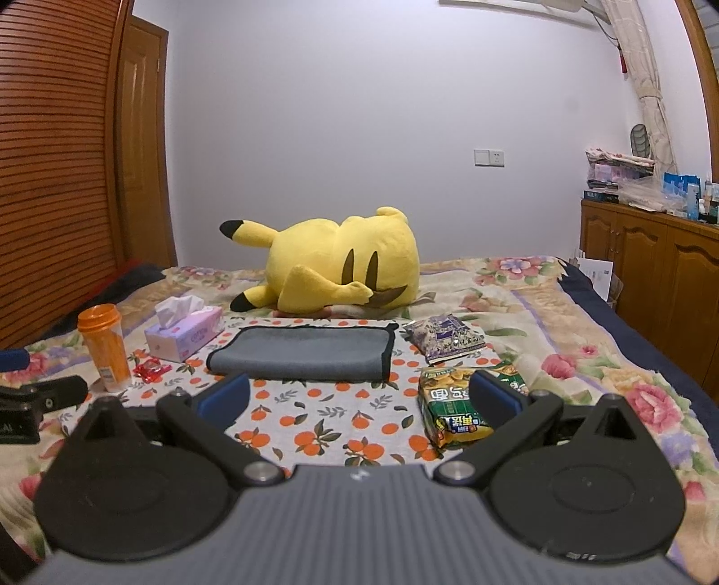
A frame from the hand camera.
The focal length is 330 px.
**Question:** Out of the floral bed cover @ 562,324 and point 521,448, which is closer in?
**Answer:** point 521,448

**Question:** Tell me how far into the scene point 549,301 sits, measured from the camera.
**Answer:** 78.4 centimeters

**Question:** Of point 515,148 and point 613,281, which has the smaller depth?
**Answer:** point 613,281

